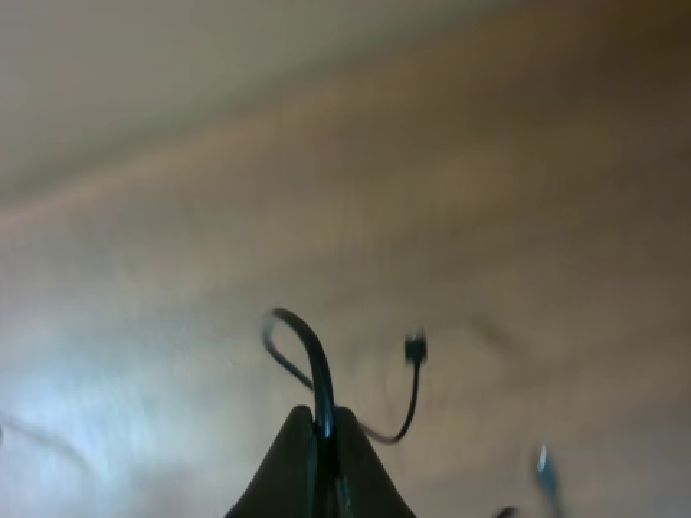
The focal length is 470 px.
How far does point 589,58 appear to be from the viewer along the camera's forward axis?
0.461m

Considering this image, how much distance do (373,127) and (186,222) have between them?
214 millimetres

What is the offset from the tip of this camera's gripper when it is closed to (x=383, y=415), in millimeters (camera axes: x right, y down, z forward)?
(35, 93, 287)

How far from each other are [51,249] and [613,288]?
1.796 feet

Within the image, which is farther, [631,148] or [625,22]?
[625,22]

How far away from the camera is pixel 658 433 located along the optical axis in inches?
13.74

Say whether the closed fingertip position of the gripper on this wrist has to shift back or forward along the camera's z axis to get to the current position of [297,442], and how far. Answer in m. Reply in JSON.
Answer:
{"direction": "back", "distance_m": 0.020}

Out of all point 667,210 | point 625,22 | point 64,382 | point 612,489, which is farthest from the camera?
point 625,22

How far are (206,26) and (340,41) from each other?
13.5cm

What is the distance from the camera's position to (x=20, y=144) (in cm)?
45.2

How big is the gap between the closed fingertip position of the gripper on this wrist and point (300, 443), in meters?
0.021

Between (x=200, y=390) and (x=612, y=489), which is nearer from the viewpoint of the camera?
(x=612, y=489)

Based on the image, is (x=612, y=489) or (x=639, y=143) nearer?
(x=612, y=489)

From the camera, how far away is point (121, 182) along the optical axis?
0.503 metres

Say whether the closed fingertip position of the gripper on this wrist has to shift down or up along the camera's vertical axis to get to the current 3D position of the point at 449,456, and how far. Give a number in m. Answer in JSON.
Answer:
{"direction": "down", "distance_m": 0.119}

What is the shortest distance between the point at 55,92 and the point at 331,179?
0.882 ft

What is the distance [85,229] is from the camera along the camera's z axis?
490 millimetres

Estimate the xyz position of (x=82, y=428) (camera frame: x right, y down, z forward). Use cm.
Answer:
(-24.3, 15.7, 41.9)

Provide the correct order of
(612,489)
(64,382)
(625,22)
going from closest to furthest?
1. (612,489)
2. (64,382)
3. (625,22)

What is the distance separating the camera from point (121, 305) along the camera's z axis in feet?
1.488

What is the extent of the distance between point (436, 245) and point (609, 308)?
0.146m

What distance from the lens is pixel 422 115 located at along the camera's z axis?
46.9 centimetres

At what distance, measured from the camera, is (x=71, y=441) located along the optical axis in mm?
416

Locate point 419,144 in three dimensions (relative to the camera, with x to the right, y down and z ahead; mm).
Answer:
(72, -112, 459)

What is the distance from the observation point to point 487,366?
382mm

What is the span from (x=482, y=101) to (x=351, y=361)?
0.927ft

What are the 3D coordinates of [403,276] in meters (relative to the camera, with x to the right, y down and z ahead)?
(0.051, 0.016, 0.418)
